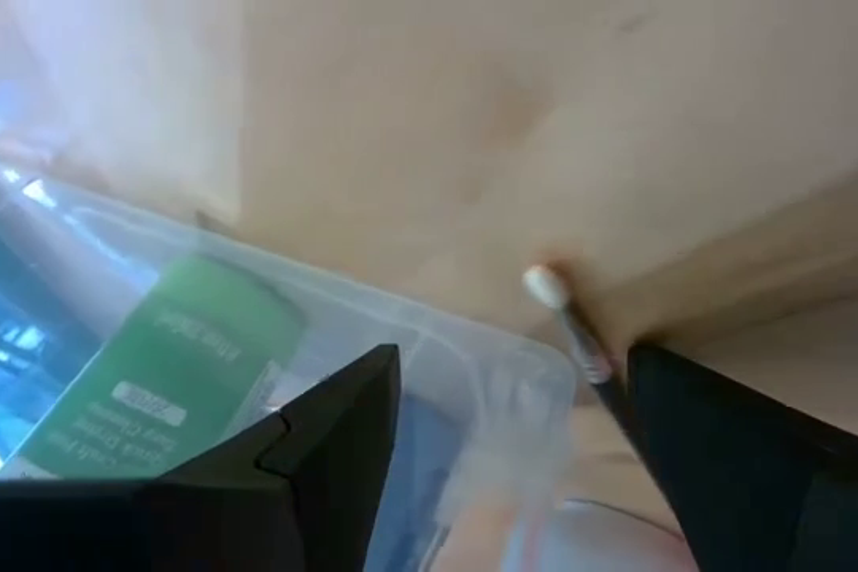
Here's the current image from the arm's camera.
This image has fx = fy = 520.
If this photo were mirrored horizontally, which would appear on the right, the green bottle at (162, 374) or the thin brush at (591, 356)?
The green bottle
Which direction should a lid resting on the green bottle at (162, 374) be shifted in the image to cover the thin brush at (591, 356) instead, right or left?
Right
